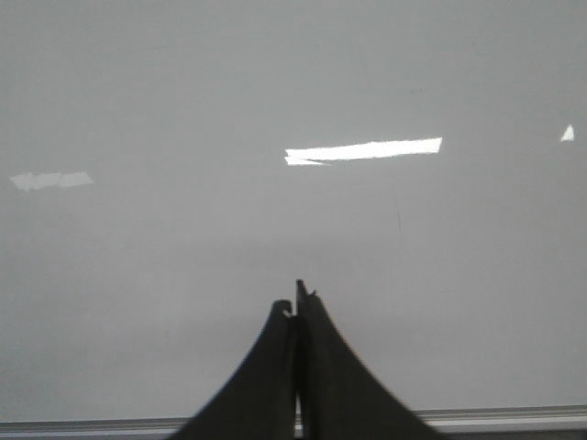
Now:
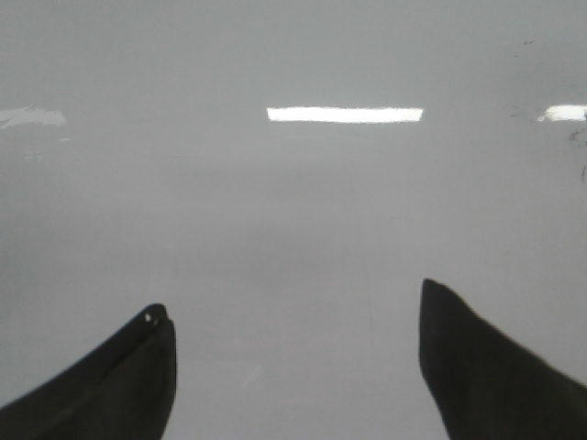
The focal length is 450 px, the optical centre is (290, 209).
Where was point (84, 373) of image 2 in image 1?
on the gripper
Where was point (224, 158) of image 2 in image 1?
[214, 42]
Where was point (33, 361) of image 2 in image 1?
[19, 297]
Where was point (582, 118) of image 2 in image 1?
out of view
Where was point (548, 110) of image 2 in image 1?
out of view
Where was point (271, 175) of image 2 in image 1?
[267, 56]
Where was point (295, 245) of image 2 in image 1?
[301, 133]
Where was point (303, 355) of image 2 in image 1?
[320, 263]
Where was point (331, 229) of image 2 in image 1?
[340, 111]
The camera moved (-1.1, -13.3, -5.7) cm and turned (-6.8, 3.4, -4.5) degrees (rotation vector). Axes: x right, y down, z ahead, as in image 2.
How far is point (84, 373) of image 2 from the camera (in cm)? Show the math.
In image 1: it moves with the camera, so can't triangulate
Depth ~ 8.1 cm
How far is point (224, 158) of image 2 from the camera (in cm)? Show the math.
In image 1: (214, 42)
Lens distortion: small
With the camera's turn undone = (214, 42) rotated by (6.8, -3.4, 4.5) degrees = (198, -31)
Disparity in y = -31 - 158 = -189 px
Pixels from centre = -31 - 209 = -240 px
Depth = (focal length * move down - pixels from centre * move ahead) / disparity = (450 * (-13.3) - (-240) * (-5.7)) / (-189) = (-5985 - 1368) / (-189) = -7353 / (-189) = 38.9 cm
